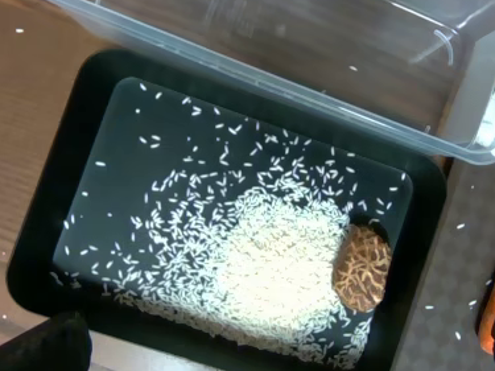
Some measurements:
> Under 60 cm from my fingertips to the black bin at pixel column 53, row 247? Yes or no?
yes
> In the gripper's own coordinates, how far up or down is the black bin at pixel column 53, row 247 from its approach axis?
11.1 cm down
